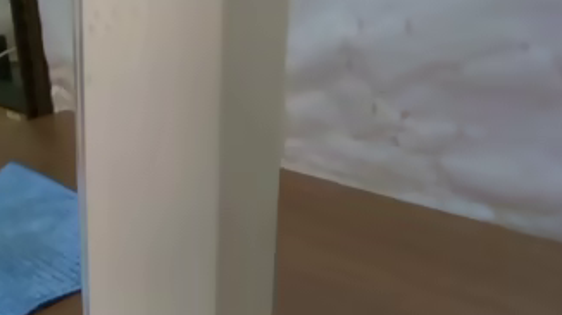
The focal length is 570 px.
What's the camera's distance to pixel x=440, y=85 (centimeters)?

48.9

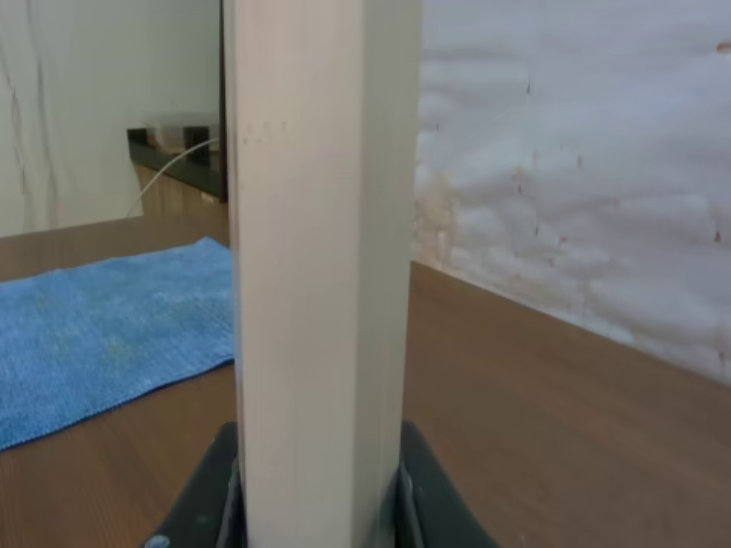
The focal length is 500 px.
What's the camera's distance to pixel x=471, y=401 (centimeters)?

38.0

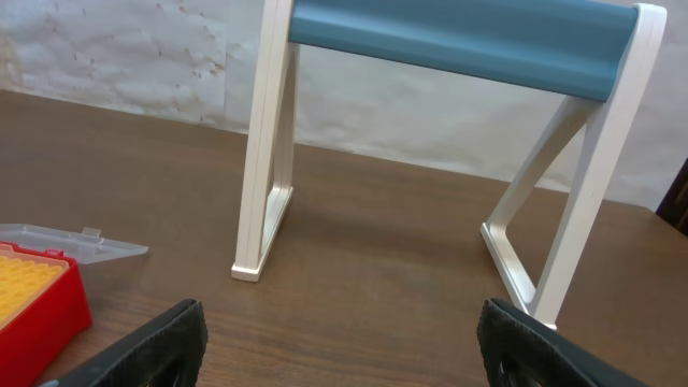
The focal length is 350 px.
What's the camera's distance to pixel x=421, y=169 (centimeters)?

60.5

